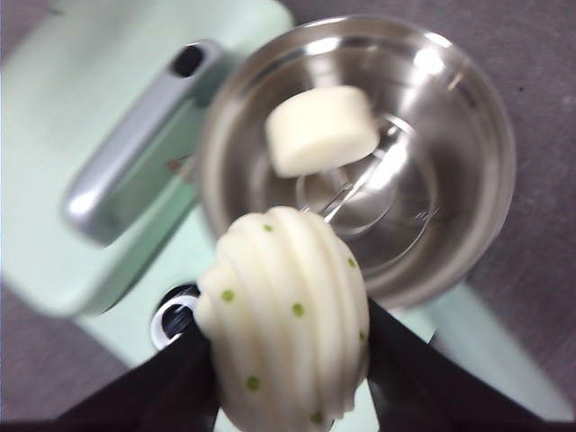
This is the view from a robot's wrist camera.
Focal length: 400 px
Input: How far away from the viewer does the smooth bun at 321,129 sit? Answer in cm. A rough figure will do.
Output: Estimated at 22 centimetres.
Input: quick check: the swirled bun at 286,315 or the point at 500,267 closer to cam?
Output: Closer: the swirled bun at 286,315
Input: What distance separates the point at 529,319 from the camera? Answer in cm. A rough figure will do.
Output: Around 30 centimetres.
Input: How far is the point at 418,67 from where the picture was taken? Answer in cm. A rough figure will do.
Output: Depth: 21 centimetres.
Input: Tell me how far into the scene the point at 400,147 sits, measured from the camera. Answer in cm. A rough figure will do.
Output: Maybe 25 centimetres.
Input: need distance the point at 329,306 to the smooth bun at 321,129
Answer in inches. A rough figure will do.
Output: Just about 6 inches.
